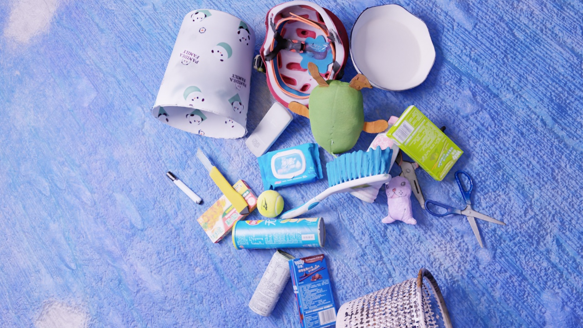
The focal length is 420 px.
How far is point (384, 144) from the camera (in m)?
0.902
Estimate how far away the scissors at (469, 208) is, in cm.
90.2
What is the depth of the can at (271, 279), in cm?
97.2
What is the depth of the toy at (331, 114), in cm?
91.9
